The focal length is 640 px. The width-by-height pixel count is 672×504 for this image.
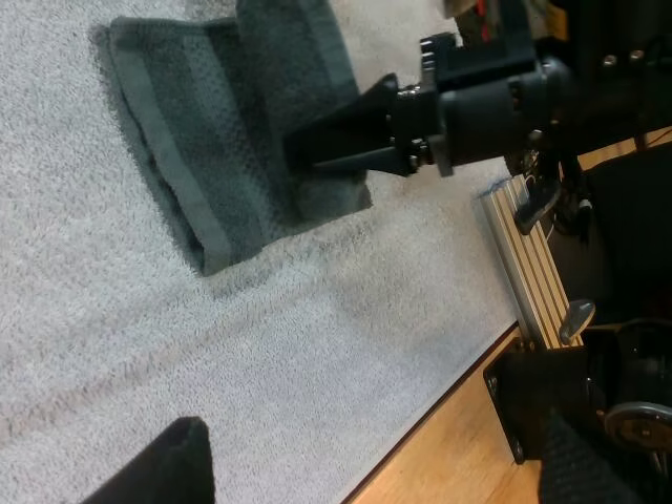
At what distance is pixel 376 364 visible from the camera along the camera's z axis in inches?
18.16

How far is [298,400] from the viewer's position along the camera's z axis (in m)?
0.401

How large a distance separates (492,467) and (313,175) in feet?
1.021

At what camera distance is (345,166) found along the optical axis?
0.335 m

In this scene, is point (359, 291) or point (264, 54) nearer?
point (264, 54)

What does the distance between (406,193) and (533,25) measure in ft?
0.818

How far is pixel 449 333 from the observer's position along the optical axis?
1.758ft

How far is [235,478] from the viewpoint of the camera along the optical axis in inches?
13.99

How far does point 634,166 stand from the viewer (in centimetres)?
122.4

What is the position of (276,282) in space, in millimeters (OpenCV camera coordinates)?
(-47, 12, 408)

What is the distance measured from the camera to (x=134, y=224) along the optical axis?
0.344 m

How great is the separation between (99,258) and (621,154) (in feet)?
3.817

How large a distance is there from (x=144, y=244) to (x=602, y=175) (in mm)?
1111

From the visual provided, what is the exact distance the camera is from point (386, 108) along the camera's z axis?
305mm

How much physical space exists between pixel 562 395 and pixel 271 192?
0.917 feet

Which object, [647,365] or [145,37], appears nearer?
[145,37]

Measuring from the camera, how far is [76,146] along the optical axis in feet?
1.082

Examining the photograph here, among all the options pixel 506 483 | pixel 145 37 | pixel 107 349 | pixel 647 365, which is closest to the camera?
pixel 107 349

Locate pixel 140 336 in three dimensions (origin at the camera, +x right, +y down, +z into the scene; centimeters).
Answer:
(-10.9, 3.8, 33.2)

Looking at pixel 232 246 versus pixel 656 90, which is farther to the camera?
pixel 232 246

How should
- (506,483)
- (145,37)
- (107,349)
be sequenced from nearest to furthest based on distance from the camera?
(107,349), (145,37), (506,483)

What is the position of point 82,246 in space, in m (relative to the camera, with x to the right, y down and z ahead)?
(-0.133, -0.009, 0.320)

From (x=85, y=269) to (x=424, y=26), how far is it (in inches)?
16.97
